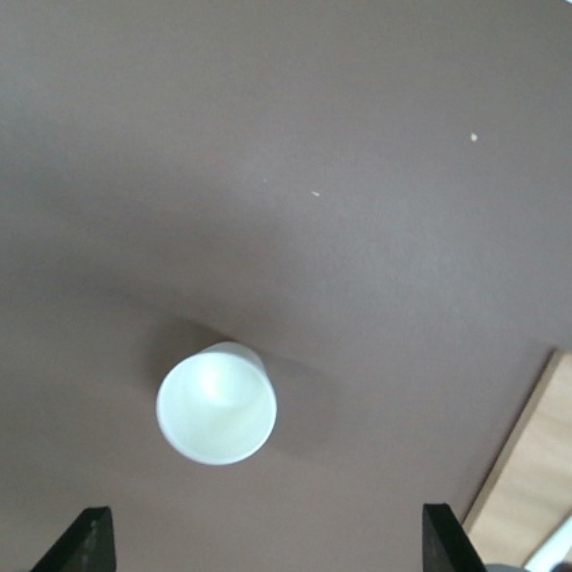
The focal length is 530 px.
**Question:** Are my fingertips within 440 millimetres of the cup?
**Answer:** Yes.

